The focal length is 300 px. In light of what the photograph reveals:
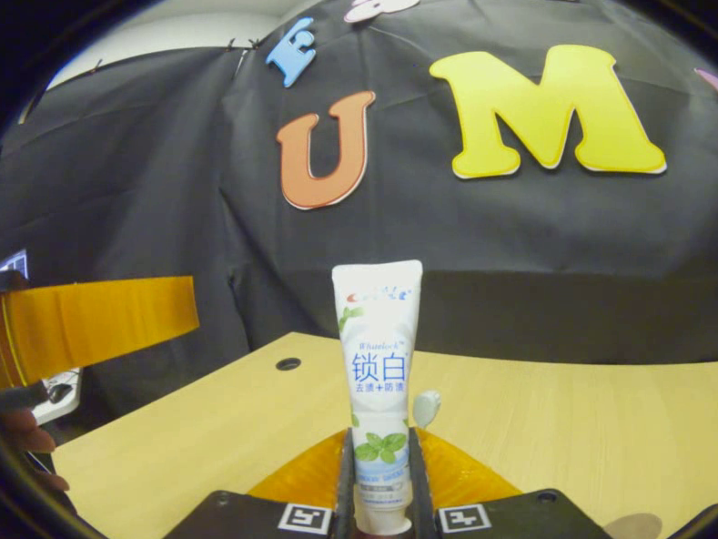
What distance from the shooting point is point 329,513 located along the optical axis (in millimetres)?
54

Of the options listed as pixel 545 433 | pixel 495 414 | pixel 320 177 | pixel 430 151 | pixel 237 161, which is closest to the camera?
pixel 545 433

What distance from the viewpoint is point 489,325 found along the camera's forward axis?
18.94 inches

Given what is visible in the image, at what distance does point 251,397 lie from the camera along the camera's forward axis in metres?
0.46

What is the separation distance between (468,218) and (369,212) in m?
0.21

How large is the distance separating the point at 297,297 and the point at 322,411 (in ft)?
1.37

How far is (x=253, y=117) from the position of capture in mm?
752

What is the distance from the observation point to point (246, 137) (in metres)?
0.77

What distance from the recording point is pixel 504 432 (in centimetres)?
28.6

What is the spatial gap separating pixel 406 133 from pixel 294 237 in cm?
40.5

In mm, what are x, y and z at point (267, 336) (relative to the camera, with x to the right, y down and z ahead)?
(-294, 234, 874)

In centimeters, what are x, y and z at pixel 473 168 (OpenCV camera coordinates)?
(19.2, -20.3, 45.0)

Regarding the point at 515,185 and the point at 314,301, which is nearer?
the point at 515,185

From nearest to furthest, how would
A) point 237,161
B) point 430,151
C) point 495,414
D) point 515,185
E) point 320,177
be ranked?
point 495,414 < point 515,185 < point 430,151 < point 320,177 < point 237,161

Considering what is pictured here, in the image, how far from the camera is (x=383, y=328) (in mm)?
118

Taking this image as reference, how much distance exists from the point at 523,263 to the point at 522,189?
14.0cm

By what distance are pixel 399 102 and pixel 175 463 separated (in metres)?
0.82

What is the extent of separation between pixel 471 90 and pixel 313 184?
0.44 m

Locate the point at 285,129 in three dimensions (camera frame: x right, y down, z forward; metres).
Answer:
(-0.218, -0.459, 0.733)

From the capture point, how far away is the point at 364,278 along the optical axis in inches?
4.98

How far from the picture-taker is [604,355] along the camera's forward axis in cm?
35.8

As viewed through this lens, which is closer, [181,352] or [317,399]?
[317,399]
